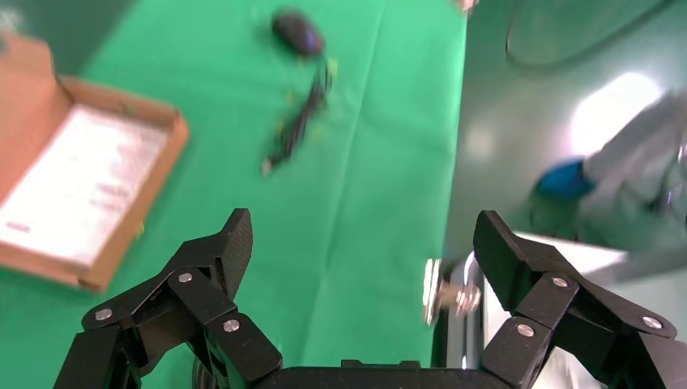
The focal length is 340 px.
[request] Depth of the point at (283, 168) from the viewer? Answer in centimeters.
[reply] 48.7
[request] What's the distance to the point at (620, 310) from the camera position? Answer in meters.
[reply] 0.096
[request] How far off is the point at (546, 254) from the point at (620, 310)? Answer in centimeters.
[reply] 2.8
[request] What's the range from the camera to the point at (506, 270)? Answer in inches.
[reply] 5.1
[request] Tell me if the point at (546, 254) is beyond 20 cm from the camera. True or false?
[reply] False.
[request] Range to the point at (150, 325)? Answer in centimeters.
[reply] 9.6
